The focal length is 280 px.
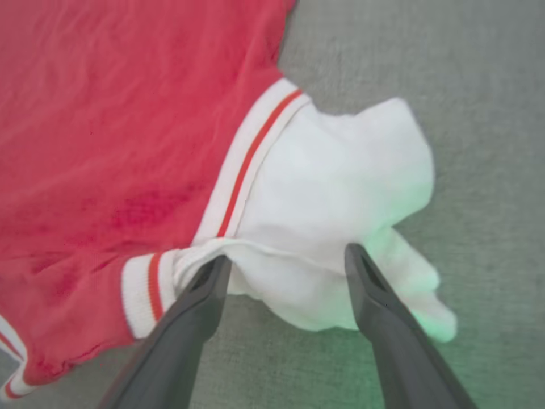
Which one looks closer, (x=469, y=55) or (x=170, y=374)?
(x=170, y=374)

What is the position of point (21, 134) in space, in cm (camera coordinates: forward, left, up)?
(17.2, 15.6, 4.4)

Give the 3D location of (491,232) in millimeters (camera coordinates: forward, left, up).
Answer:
(113, -92, -12)

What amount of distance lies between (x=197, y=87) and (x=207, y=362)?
0.460 feet

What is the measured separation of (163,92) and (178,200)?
0.066 m

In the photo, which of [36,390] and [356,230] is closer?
[356,230]

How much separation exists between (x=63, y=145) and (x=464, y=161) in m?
0.214

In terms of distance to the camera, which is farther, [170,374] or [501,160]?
[501,160]

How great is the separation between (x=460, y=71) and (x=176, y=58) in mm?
155

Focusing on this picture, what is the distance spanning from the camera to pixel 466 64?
0.138m

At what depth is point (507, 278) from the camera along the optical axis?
108 millimetres

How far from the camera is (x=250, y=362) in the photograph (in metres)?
0.125

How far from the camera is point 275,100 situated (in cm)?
13.2

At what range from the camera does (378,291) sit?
7.9cm

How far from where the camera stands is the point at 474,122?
128mm

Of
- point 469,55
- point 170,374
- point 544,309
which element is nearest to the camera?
point 170,374

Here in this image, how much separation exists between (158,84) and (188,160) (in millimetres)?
55

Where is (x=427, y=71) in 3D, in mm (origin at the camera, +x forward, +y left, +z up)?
(140, -80, 69)

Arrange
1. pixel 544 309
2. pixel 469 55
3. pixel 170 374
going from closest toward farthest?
pixel 170 374 < pixel 544 309 < pixel 469 55

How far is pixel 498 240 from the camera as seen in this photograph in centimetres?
11.2

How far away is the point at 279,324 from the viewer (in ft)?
0.414

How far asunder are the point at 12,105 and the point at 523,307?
11.82 inches

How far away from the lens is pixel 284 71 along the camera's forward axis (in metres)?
0.158
